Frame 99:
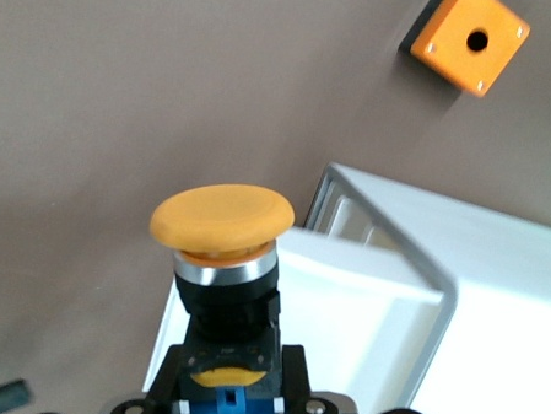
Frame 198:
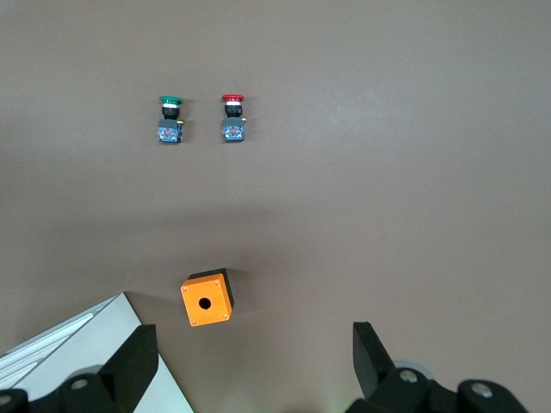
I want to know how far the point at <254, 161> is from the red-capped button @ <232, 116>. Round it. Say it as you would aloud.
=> Nine centimetres.
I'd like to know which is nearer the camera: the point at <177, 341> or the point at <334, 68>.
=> The point at <334, 68>.
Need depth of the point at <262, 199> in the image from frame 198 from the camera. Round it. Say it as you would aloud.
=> Sixty-two centimetres.
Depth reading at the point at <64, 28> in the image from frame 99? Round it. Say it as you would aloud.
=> Forty-four centimetres.
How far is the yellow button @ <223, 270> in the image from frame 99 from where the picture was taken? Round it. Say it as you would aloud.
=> Twelve centimetres.
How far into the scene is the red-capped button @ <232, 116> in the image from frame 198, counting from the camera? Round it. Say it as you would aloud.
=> Fifty-seven centimetres.
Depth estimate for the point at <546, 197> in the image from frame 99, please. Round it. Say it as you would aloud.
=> Fifty-eight centimetres.
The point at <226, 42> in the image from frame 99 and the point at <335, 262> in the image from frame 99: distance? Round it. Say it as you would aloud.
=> Twenty-eight centimetres.
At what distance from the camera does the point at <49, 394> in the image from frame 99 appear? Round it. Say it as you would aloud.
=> Fifty-nine centimetres.
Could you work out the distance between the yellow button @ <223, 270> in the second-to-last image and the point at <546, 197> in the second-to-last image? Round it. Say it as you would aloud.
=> Fifty-seven centimetres.
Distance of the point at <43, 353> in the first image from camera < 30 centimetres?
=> No.
